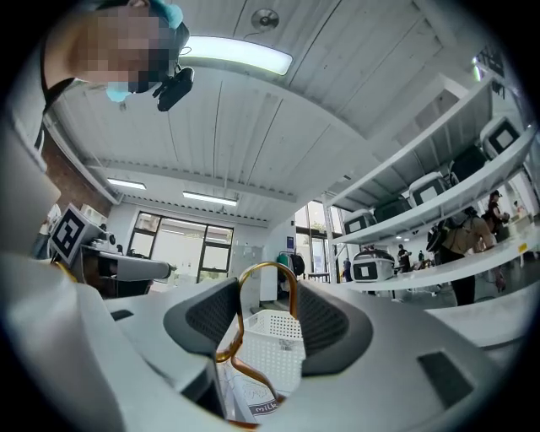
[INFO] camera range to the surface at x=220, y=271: 3.5 metres
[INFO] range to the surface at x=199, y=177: 2.2 metres
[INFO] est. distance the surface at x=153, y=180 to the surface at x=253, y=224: 3.0 metres
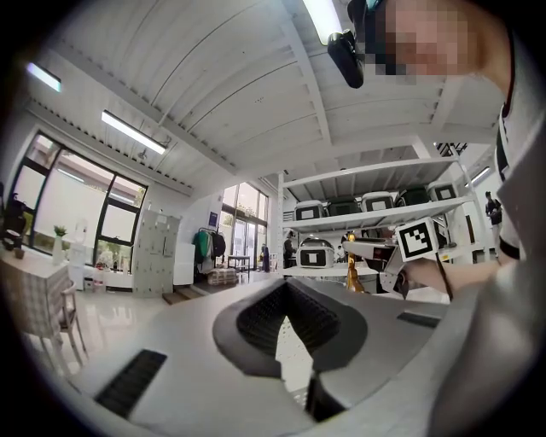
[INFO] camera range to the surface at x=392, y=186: 1.2 metres
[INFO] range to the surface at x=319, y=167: 4.7 metres
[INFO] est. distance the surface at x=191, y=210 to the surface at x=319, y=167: 4.5 metres
